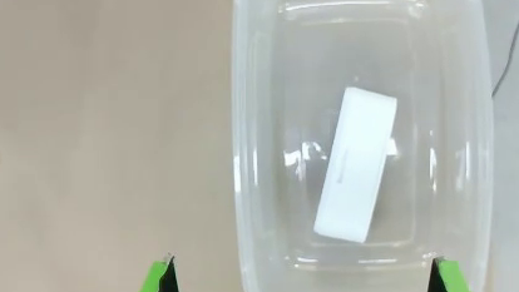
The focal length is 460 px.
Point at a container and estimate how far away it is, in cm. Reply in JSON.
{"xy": [371, 14], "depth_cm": 45.6}
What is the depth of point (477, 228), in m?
0.356
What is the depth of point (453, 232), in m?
0.418
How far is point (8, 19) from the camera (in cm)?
51.4
